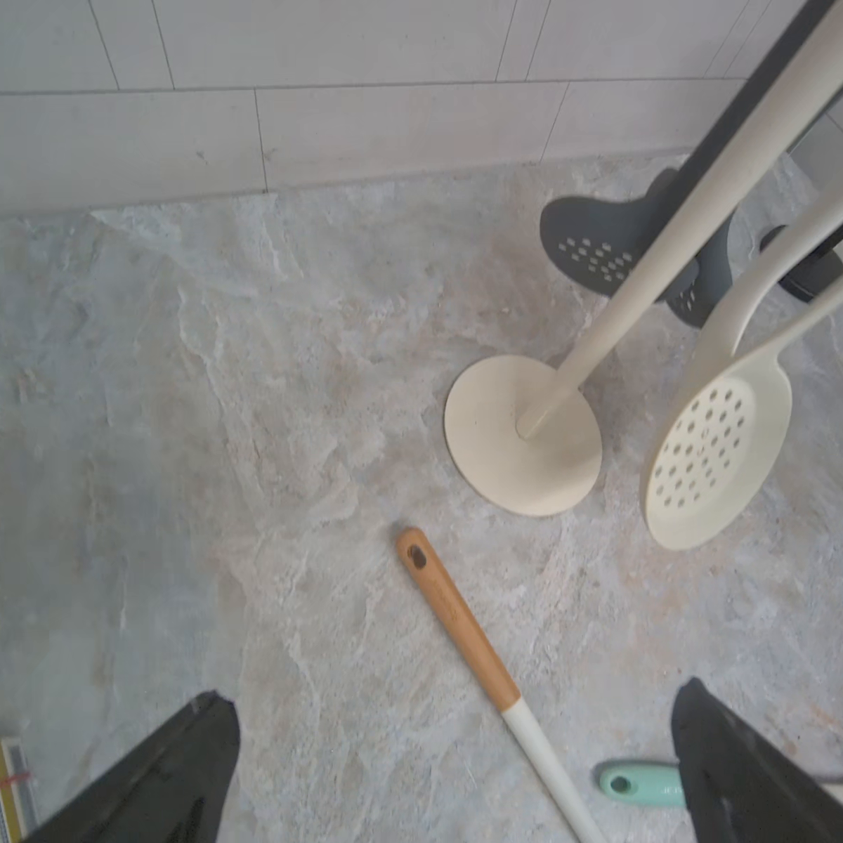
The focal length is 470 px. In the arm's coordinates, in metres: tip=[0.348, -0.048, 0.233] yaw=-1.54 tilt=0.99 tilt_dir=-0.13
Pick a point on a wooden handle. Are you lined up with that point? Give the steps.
Wooden handle: pixel (417, 554)
Going straight down, the gripper lands at: (369, 714)
Offset right in the picture ≈ 0.022 m
Offset up in the picture ≈ 0.087 m
Picture right, in the arm's axes = (cos(yaw), sin(yaw)) = (cos(-1.54), sin(-1.54)) = (0.031, -1.000)
Picture up, in the arm's axes = (-sin(yaw), cos(yaw)) = (1.000, 0.031)
Move = offset right * picture right + offset up * picture up = 0.022 * (0.031, -1.000) + 0.087 * (1.000, 0.031) = (0.088, -0.019) m
New position = tip + move = (0.348, -0.048) + (0.088, -0.019) = (0.436, -0.067) m
Length of the move = sqrt(0.088^2 + (-0.019)^2) = 0.090 m
Lined up (within 0.02 m)? 0.090 >= 0.02, so no
